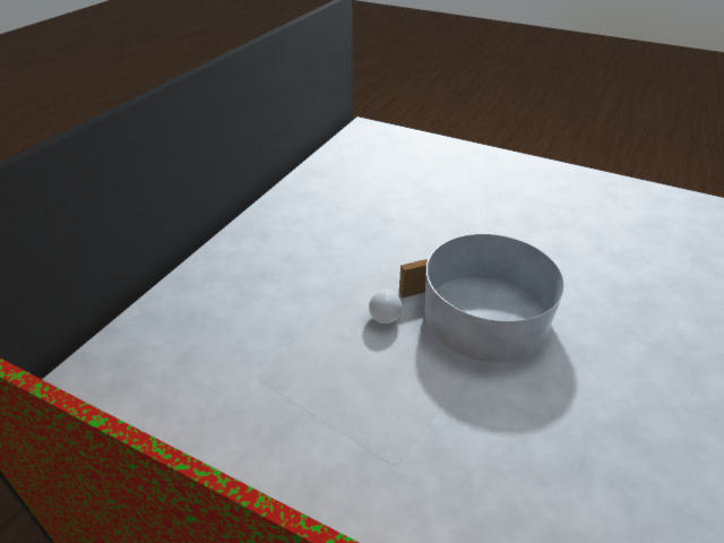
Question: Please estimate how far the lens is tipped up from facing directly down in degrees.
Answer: 50 deg

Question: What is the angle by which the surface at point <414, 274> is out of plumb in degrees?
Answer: 1 deg

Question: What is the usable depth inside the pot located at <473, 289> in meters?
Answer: 0.111 metres

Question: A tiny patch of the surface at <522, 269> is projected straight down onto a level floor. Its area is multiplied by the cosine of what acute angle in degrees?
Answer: 87 deg

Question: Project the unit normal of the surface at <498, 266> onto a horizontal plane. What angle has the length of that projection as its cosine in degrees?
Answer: 4 deg

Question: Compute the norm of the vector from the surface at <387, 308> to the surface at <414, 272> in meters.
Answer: 0.113 metres

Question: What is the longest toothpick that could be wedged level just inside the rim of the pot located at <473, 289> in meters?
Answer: 0.256 metres

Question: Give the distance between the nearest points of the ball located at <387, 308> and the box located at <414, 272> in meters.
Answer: 0.040 metres

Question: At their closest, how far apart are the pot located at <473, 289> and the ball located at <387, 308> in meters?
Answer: 0.047 metres

